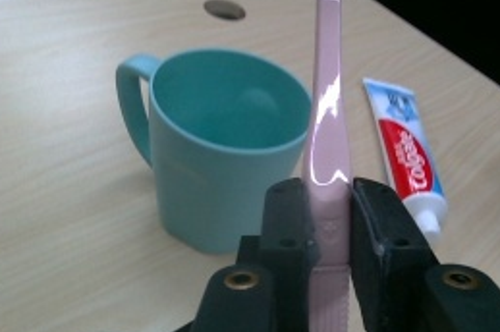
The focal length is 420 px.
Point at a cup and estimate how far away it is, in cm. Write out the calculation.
Location: (217, 132)
Endpoints: (209, 48), (227, 252)
Span in pixels = √((227 - 209)² + (252 - 48)²) = 205 px
True span ≈ 12.2 cm
Distance from the camera = focal length × true span / span in pixels = 420 × 12.2 / 205 = 25.0 cm
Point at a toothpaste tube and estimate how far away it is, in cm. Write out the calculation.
Location: (406, 147)
Endpoints: (386, 164), (428, 152)
Span in pixels = √((428 - 386)² + (164 - 152)²) = 44 px
True span ≈ 3.6 cm
Distance from the camera = focal length × true span / span in pixels = 420 × 3.6 / 44 = 34.4 cm
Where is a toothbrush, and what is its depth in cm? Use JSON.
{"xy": [325, 163], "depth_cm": 9.9}
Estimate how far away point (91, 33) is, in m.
0.386
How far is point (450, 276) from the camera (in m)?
0.073
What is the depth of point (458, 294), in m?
0.067
